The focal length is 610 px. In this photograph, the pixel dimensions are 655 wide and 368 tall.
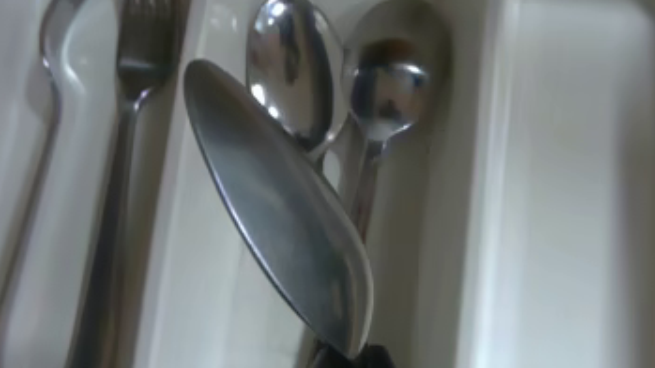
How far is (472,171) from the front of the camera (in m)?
0.202

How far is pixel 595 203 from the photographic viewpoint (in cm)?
23.7

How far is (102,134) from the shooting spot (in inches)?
10.17

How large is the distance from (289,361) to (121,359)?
67 mm

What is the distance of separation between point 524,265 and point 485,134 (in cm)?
6.6

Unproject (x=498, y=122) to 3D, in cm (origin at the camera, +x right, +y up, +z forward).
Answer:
(5.8, 2.1, 20.2)

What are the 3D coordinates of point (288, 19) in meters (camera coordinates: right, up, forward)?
(-0.015, 0.065, 0.239)

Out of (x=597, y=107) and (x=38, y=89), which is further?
(x=38, y=89)

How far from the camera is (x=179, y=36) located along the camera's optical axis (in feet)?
0.850

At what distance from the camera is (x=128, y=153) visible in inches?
10.04

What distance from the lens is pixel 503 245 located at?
9.39 inches

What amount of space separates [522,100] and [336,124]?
7.7cm

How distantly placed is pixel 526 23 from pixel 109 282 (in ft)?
0.658

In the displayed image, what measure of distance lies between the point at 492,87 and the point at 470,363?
9.1 centimetres

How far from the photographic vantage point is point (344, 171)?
0.245 m

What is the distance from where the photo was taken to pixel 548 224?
23.8 cm

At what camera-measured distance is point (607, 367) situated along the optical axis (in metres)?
0.229

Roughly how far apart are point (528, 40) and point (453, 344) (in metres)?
0.129

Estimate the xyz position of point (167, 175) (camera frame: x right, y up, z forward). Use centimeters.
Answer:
(-5.4, 0.3, 21.0)

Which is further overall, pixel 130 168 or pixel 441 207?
pixel 130 168
